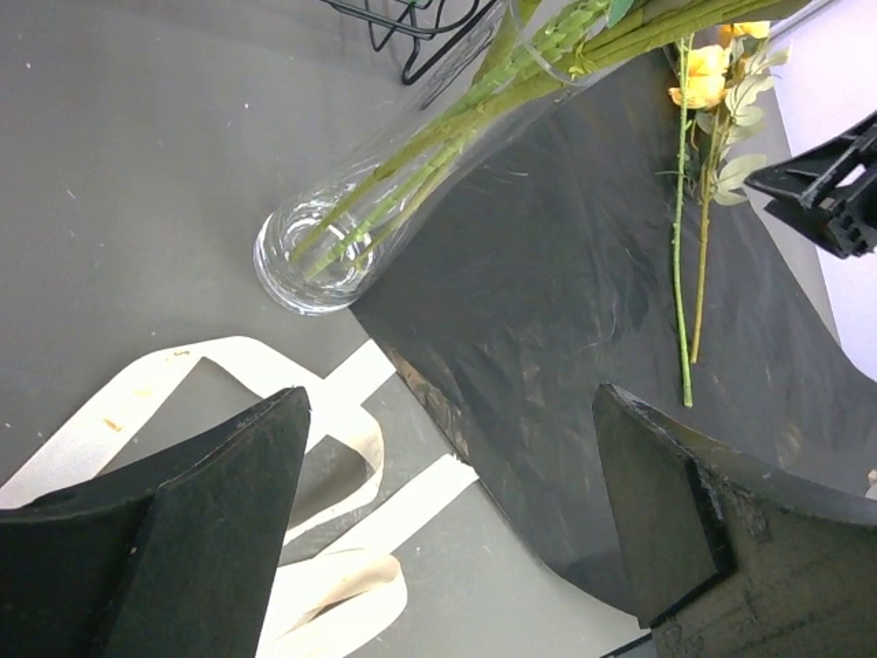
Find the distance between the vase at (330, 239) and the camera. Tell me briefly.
Maybe 26.9 centimeters.
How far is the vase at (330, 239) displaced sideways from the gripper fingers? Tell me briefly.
6.0 centimeters left to line up with the vase at (330, 239).
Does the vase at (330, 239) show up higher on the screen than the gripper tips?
Yes.
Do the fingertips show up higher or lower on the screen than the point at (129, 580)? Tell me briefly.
The fingertips are higher in the photo.
